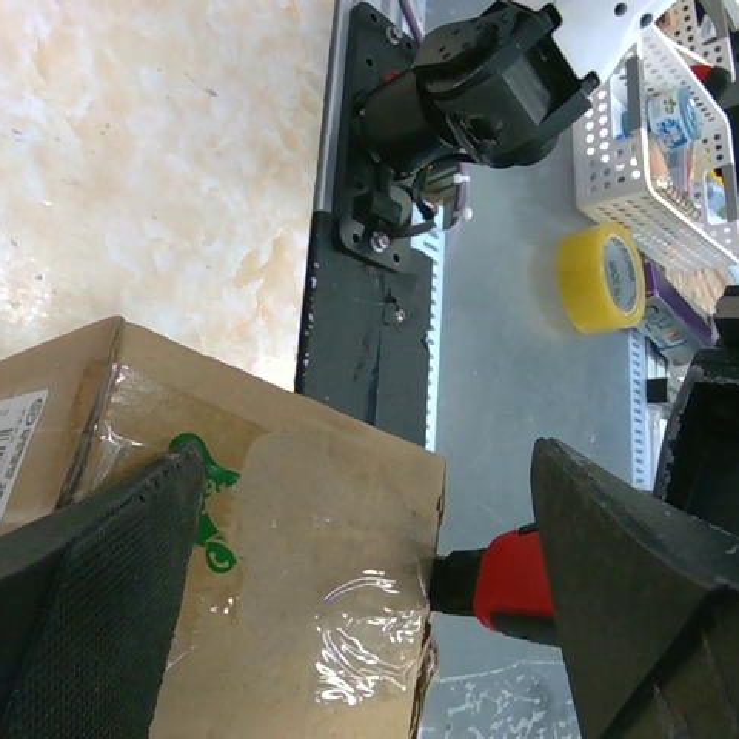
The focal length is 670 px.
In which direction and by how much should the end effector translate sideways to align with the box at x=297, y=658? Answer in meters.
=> left 0.017
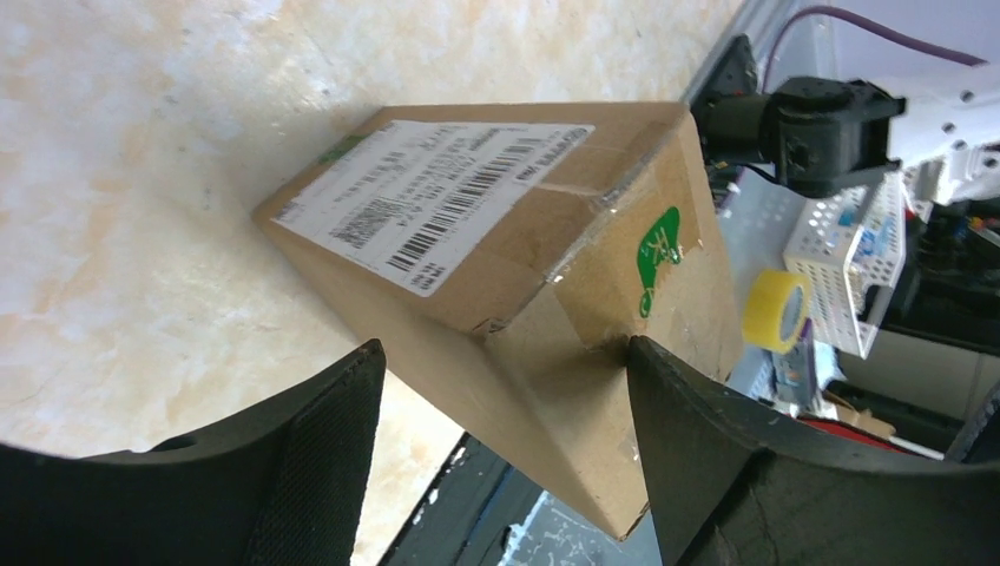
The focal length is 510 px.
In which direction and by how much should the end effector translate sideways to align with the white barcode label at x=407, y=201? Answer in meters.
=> left 0.037
